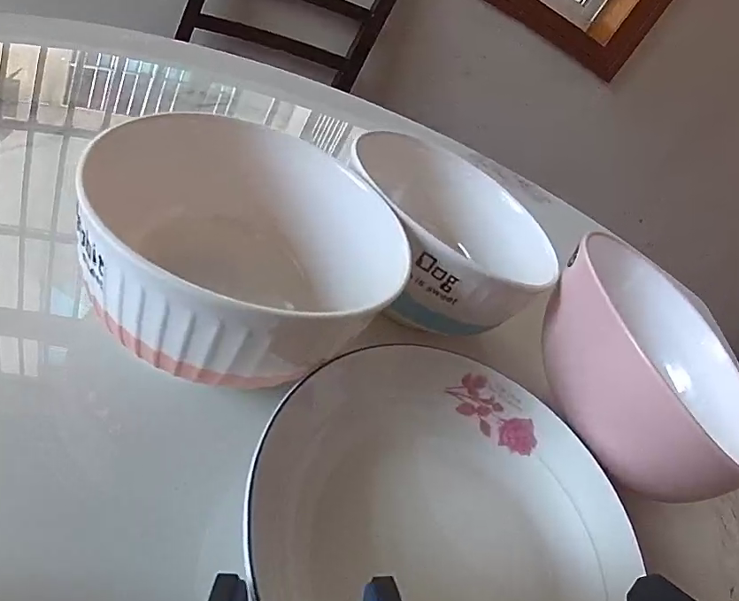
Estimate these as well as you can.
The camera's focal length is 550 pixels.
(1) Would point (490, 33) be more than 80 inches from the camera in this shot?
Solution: no
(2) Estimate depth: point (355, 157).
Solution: 23.4 centimeters
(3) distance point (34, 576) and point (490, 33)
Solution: 115.5 centimeters
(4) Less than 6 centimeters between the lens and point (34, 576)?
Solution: no
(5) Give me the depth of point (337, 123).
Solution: 43.9 centimeters
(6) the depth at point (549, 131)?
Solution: 118.3 centimeters
